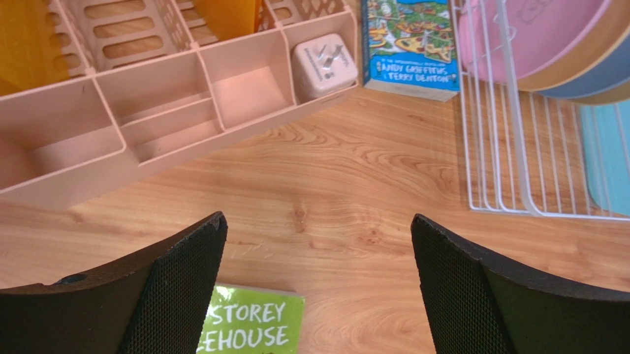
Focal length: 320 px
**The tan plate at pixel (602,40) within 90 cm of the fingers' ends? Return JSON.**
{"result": true}

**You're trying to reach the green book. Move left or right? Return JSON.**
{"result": "left"}

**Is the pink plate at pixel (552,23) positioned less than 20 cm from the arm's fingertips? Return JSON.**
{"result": false}

